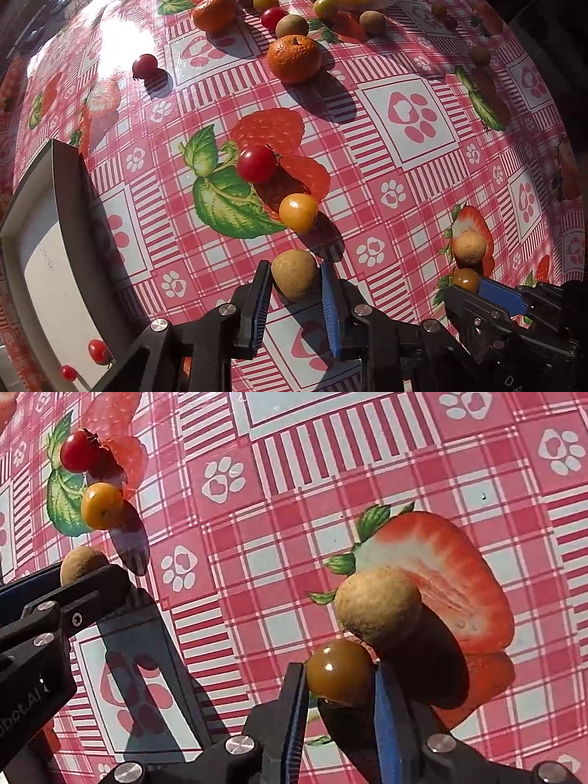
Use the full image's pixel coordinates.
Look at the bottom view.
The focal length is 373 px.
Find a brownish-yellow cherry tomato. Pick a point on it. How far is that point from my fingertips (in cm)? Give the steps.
Where the fingertips would meet: at (341, 684), depth ~ 12.9 cm
Brownish-yellow cherry tomato: at (340, 671), depth ~ 10.7 cm
Forward = object depth - fingertip depth = 10.7 - 12.9 = -2.2 cm
Right of the fingertips ~ 0.0 cm
Down from the fingertips ~ -1.0 cm
Straight-line distance = sqrt(forward**2 + right**2 + down**2) = sqrt((-2.2)**2 + 0.0**2 + (-1.0)**2) = 2.4 cm
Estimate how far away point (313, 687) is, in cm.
11.0
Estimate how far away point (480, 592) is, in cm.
12.1
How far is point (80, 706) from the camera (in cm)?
16.2
